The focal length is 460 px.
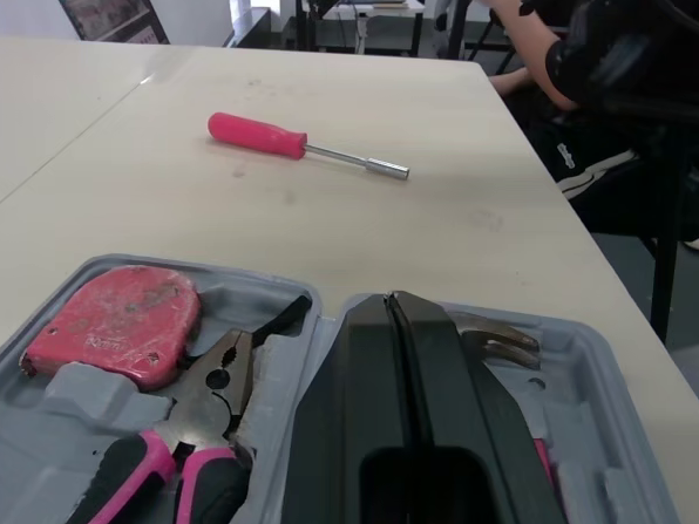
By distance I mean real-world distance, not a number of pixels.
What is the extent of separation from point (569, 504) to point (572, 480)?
0.010 metres

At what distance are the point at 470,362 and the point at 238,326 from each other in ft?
0.548

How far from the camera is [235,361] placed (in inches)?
7.27

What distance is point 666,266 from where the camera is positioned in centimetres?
76.0

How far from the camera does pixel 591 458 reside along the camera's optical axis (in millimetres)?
158

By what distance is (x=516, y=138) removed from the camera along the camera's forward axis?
406mm

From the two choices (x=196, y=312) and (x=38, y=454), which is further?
(x=196, y=312)

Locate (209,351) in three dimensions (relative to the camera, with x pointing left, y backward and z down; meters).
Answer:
(0.058, -0.188, 0.037)

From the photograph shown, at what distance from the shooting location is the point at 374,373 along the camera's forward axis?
0.066m

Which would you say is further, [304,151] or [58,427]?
[304,151]

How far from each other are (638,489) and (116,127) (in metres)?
0.466

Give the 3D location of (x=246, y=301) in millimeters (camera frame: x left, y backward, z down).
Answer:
(50, -222, 19)

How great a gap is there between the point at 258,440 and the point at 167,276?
0.334 ft

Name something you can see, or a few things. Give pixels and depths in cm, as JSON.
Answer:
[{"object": "pink screwdriver", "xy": [255, 135], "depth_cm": 37.8}]

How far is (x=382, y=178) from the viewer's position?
13.52 inches

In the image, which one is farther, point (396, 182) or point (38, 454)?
point (396, 182)

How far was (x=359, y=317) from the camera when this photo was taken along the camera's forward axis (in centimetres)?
8.1

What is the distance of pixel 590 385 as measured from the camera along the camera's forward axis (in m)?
0.184
